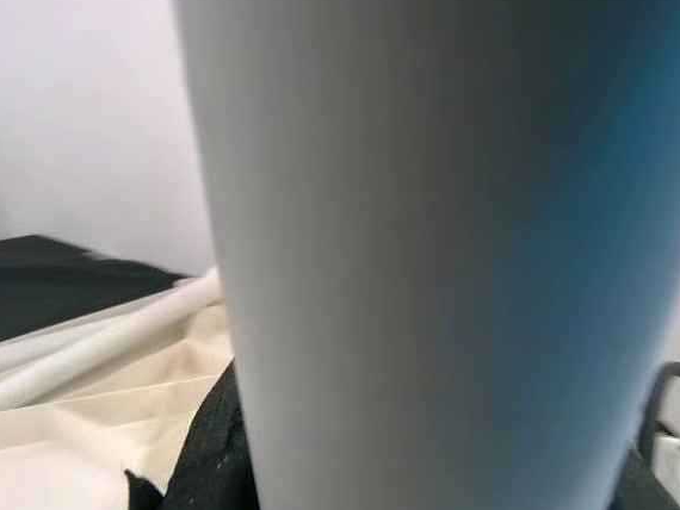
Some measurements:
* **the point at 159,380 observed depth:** 54.8 cm.
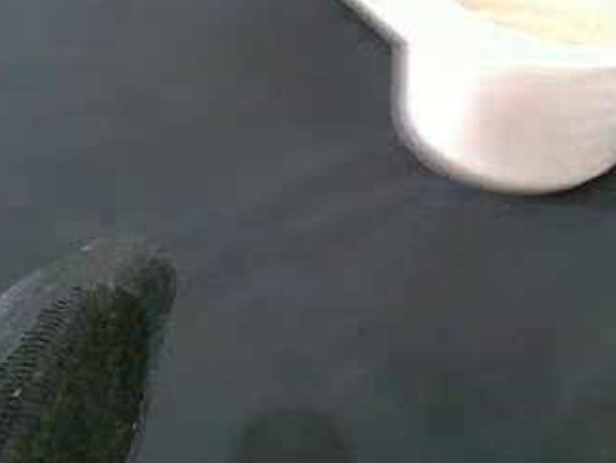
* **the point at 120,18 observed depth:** 21.6 cm.
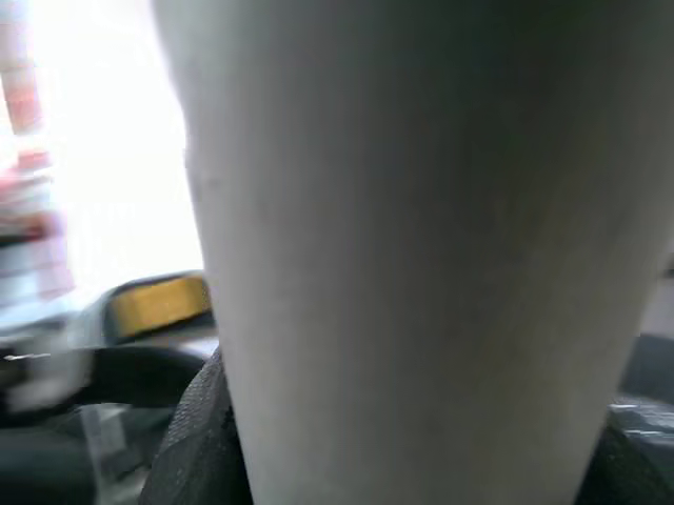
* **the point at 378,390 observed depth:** 5.4 cm.
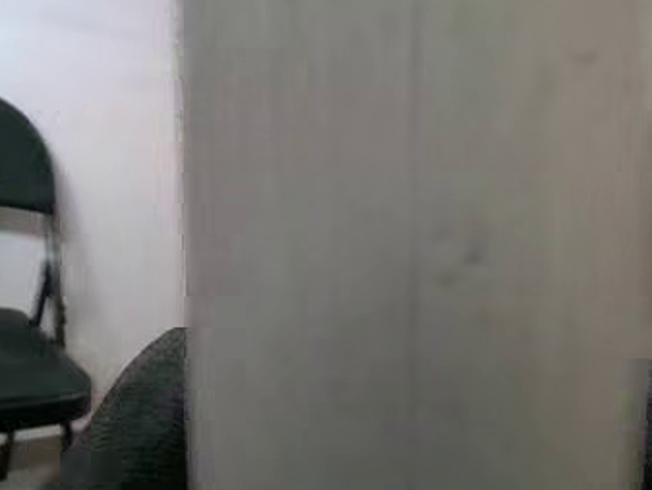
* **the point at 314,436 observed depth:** 5.7 cm.
